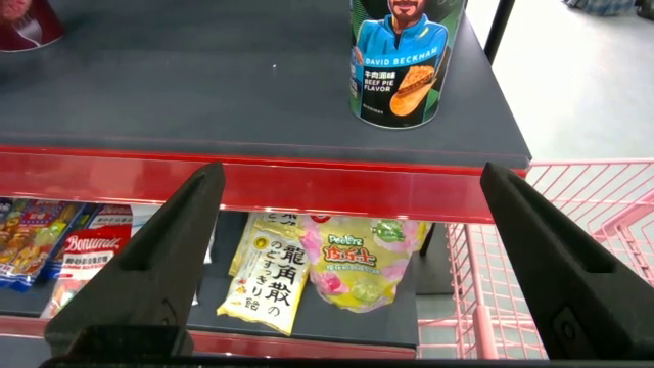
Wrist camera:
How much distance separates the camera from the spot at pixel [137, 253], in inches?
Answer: Roughly 3.2 inches.
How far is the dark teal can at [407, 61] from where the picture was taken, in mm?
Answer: Roughly 197 millimeters.
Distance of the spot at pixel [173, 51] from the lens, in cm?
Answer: Roughly 32.9 centimeters.
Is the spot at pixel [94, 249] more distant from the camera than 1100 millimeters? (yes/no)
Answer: No.
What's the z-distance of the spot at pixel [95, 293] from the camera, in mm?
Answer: Roughly 70 millimeters.
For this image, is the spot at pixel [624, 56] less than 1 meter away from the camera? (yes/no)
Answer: No.
